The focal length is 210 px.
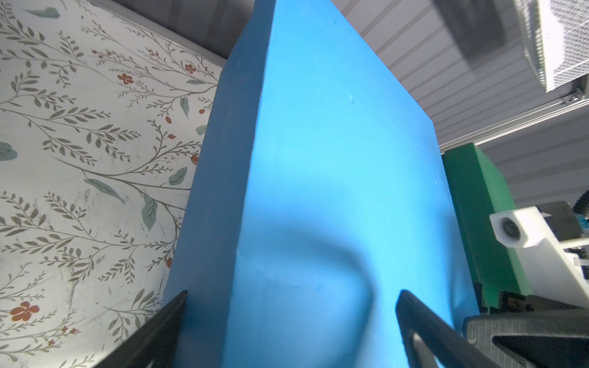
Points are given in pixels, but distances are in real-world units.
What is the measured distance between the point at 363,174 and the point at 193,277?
0.338 ft

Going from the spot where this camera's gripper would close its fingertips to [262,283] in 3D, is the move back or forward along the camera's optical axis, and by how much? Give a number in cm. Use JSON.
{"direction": "back", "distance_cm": 2.5}

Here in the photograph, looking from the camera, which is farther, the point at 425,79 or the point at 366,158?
the point at 425,79

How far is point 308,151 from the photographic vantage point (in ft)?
0.325

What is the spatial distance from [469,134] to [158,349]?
0.988m

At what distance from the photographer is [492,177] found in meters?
0.351

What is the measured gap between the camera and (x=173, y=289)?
102mm

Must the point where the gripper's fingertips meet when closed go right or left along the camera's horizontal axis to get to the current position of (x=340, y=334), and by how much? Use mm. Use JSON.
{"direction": "right", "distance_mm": 19}

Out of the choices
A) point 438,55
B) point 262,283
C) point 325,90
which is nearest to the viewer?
point 262,283

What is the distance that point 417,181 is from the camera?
0.612ft

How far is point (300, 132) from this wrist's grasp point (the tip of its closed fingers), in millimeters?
73

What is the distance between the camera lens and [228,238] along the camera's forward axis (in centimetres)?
7.4

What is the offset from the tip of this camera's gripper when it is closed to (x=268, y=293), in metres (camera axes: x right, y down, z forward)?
(-0.009, -0.015, -0.025)

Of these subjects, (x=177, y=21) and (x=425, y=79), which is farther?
(x=425, y=79)

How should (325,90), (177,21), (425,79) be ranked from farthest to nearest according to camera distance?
(425,79) → (177,21) → (325,90)

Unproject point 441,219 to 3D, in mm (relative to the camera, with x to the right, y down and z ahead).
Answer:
(144, 33, 201)

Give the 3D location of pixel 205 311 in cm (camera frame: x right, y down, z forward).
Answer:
(-3.1, 4.2, 7.2)

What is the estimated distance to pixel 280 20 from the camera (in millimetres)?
109

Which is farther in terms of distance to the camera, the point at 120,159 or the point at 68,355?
the point at 120,159

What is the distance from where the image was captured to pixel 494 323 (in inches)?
6.14

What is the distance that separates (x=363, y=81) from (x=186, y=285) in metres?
0.169

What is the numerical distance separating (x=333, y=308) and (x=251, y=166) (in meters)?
0.065

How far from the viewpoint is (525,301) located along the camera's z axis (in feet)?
0.668

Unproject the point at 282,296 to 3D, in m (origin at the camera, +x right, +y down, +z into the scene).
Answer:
(-0.004, 0.038, 0.074)

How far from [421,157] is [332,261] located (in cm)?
17.3

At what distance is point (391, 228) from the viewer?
0.439 feet

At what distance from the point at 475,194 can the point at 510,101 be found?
20.07 inches
